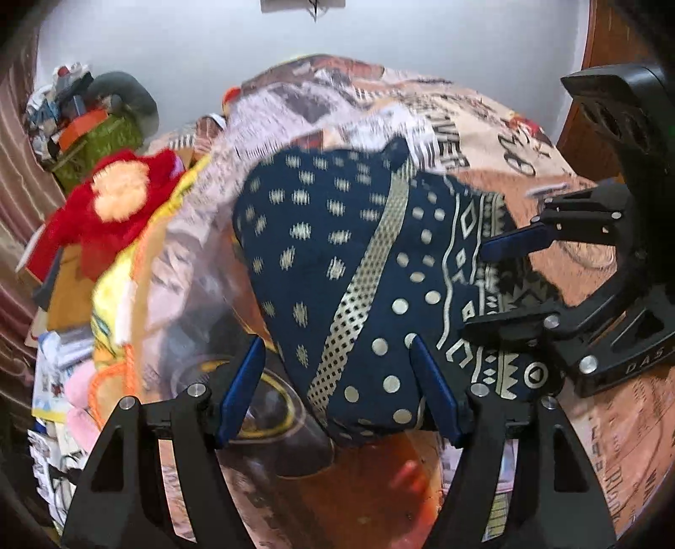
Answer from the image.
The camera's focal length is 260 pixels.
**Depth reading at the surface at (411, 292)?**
135 millimetres.

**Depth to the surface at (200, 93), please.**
1050 millimetres.

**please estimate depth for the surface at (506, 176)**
309 millimetres.

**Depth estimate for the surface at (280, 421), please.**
174 millimetres.

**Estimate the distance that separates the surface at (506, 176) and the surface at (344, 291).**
341 millimetres.

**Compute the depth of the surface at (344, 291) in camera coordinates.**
134 millimetres.

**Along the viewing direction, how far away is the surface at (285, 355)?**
147 millimetres.

